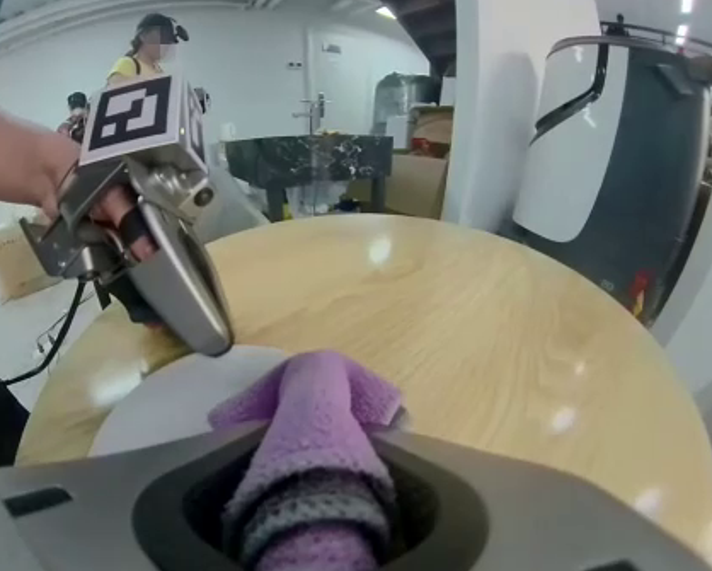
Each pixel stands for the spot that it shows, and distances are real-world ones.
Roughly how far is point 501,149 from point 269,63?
2.956 metres

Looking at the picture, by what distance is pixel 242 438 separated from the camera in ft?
0.244

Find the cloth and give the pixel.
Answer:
(302, 449)

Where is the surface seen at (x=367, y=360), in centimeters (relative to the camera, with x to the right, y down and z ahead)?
(0.8, 5.2, 17.6)

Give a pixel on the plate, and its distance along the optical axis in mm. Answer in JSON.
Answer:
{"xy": [150, 409], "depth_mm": 119}

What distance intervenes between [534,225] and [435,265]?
934mm

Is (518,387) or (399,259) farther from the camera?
(399,259)

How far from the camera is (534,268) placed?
1.022 feet

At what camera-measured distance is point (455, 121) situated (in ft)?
2.831

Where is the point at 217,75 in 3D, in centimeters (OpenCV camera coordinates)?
(-142.4, -235.5, 213.4)

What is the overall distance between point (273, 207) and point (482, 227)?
911 millimetres

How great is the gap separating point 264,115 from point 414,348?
343.7 centimetres

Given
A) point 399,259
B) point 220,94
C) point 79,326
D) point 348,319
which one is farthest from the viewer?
point 220,94

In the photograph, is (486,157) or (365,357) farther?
(486,157)

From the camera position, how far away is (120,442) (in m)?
0.104

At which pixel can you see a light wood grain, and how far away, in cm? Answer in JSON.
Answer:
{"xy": [498, 340], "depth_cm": 20.0}

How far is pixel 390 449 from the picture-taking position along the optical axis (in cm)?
7.6

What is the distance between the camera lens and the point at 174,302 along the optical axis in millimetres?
139

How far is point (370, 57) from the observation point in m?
3.054

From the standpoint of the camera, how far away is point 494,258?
0.326 meters
